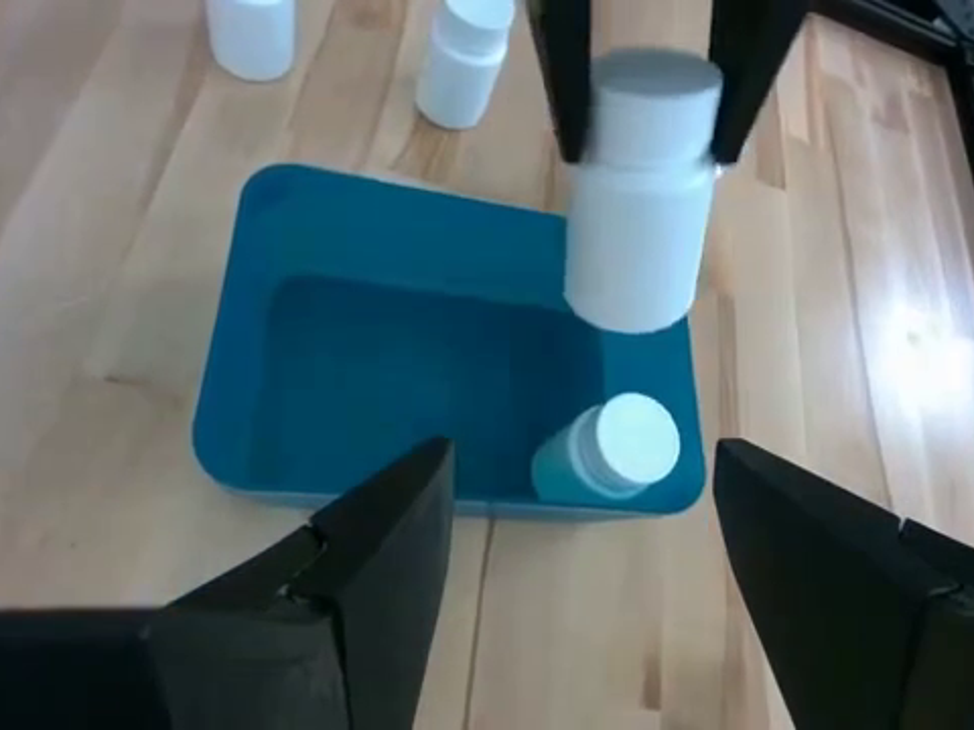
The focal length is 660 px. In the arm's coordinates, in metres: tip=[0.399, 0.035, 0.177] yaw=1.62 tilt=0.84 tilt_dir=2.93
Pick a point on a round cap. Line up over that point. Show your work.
Round cap: at (656, 84)
Where the gripper would land: (434, 594)
Gap right in the image ≈ 0.018 m
Gap up in the image ≈ 0.096 m
Image right, in the arm's axes = (cos(yaw), sin(yaw)) = (cos(1.62), sin(1.62)) = (-0.049, 0.999)
Image up, in the arm's axes = (-sin(yaw), cos(yaw)) = (-0.999, -0.049)
Move = gap right × image right + gap up × image up = 0.018 × (-0.049, 0.999) + 0.096 × (-0.999, -0.049) = (-0.097, 0.013) m
Target = tip + move = (0.399, 0.035) + (-0.097, 0.013) = (0.302, 0.048) m
Distance to move = √((-0.097)² + 0.013²) = 0.098 m
Lined up before the move (within 0.02 m)? 0.098 ≥ 0.02, so no
